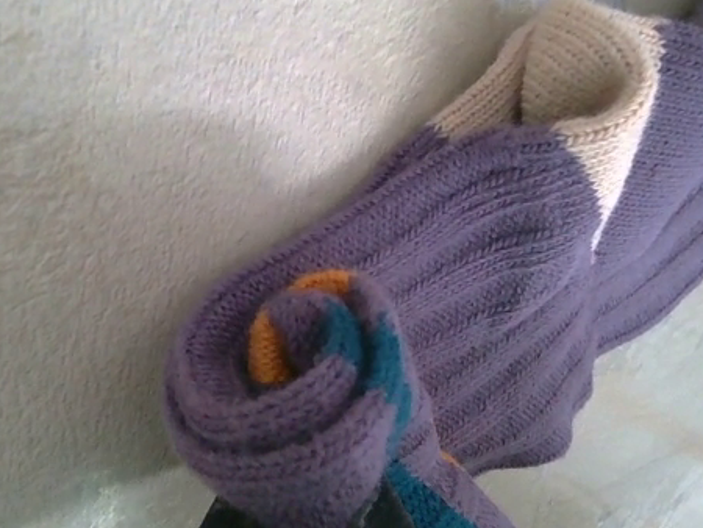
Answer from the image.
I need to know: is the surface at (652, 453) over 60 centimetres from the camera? no
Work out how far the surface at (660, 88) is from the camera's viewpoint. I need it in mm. about 107 millimetres
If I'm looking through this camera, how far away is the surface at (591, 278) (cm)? about 13 centimetres
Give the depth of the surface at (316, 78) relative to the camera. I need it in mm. about 86 millimetres
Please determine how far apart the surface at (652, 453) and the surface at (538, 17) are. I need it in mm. about 214 millimetres
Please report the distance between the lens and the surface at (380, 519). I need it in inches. about 3 inches
